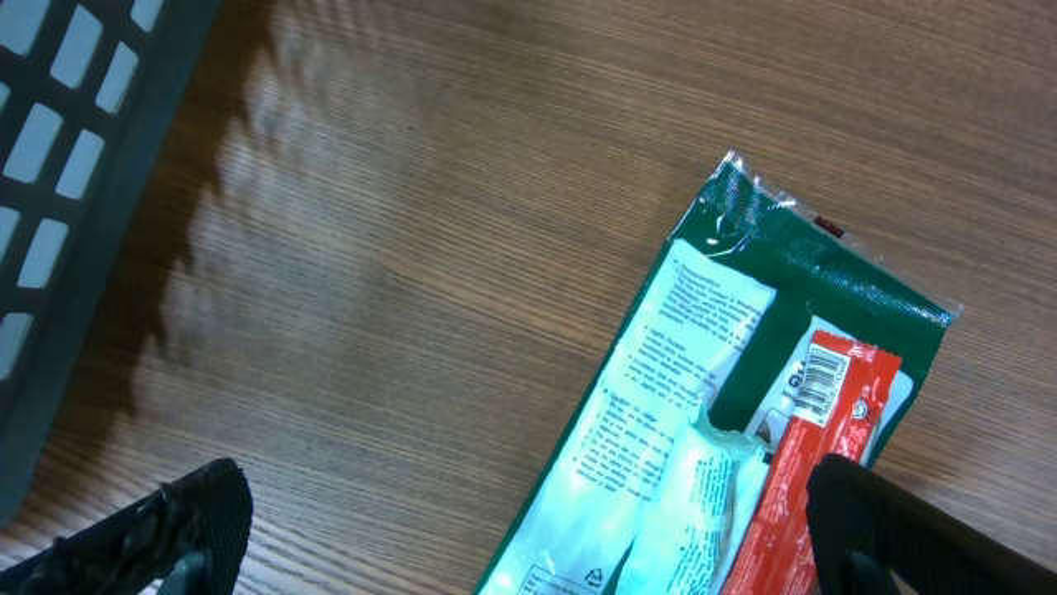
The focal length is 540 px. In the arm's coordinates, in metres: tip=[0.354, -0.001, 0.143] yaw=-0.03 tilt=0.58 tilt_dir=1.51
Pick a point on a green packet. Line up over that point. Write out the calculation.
Green packet: pixel (762, 278)
Where the gripper would land: (523, 414)
Gap right in the picture: about 0.109 m
Gap up in the picture: about 0.063 m
Picture right, in the arm's axes = (cos(yaw), sin(yaw)) = (cos(-0.03), sin(-0.03)) = (1.000, -0.030)
Picture up, in the arm's axes = (-sin(yaw), cos(yaw)) = (0.030, 1.000)
Move = gap right * picture right + gap up * picture up = 0.109 * (1.000, -0.030) + 0.063 * (0.030, 1.000) = (0.111, 0.060) m
Target = tip + move = (0.354, -0.001) + (0.111, 0.060) = (0.465, 0.059) m
Distance to move = sqrt(0.111^2 + 0.060^2) = 0.126 m
Already lined up (within 0.02 m)? 0.126 >= 0.02, so no
